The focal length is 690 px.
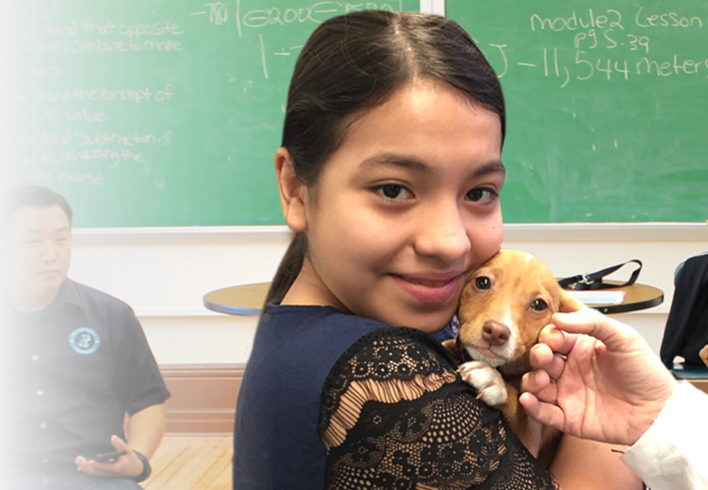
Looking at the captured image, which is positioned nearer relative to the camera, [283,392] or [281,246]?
[283,392]

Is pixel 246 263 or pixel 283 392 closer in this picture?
pixel 283 392

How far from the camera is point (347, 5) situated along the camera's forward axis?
361 cm

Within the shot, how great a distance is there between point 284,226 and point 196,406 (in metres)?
1.12

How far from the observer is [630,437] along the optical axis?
2.91 ft

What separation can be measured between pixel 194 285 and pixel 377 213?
119 inches

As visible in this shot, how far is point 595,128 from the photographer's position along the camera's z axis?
143 inches

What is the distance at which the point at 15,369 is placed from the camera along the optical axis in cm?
237

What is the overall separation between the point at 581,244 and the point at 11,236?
2681mm

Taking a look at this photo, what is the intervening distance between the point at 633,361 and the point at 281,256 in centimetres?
280

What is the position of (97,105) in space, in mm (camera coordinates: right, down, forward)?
(-1338, -726, 3594)

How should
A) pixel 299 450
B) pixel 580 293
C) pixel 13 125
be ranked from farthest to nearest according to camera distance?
pixel 13 125
pixel 580 293
pixel 299 450

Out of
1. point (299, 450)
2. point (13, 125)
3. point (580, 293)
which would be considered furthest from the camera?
point (13, 125)

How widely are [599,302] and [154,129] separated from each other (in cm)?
241

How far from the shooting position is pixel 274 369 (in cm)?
73

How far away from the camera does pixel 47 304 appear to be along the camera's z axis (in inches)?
95.2

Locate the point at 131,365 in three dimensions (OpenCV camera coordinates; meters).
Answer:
(-0.83, 0.45, 2.58)

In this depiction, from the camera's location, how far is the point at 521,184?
363cm

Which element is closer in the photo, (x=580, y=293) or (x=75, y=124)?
(x=580, y=293)

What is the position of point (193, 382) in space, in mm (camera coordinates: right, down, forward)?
(-872, 750, 3756)

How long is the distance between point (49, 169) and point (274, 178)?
1161mm

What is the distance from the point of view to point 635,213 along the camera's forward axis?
363 centimetres

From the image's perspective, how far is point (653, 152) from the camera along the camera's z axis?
3.62 m
